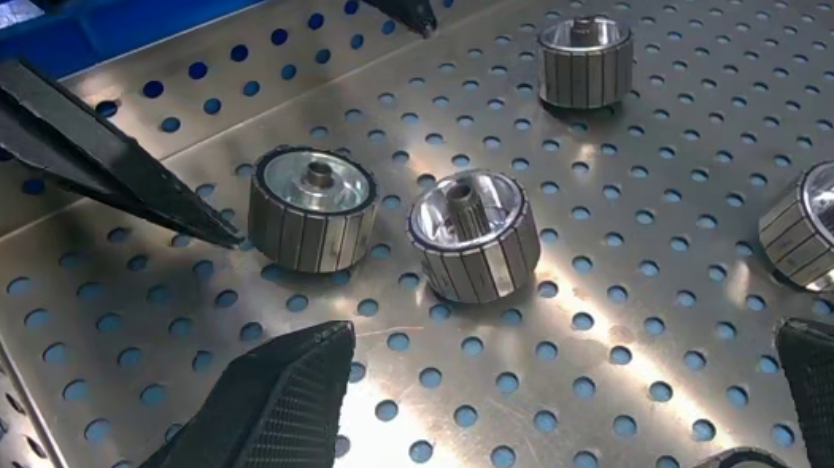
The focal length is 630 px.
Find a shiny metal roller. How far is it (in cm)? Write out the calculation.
Pixel: (585, 54)
Endpoints: (539, 62), (633, 62)
Apparent size = 633 - 539 = 94 px
Physical size ≈ 3.9 cm
Distance = focal length · physical size / apparent size = 630 · 3.9 / 94 = 26.1 cm
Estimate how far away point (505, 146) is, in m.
0.25
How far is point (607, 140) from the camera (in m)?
0.26
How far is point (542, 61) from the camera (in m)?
0.26
